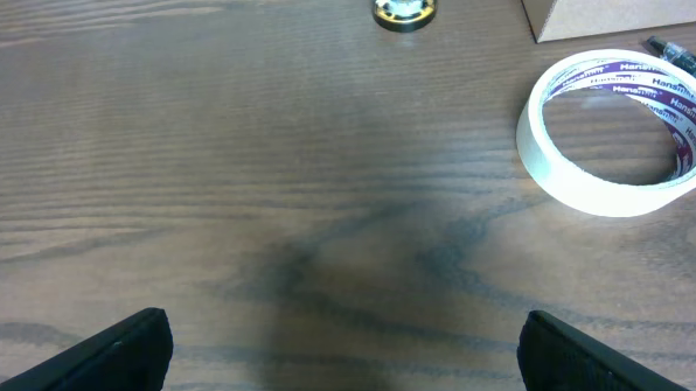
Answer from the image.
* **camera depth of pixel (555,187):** 197 mm
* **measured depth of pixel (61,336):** 206 mm
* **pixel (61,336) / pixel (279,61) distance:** 215 mm
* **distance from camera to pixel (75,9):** 318 mm
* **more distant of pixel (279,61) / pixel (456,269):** pixel (279,61)
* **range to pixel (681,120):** 202 mm
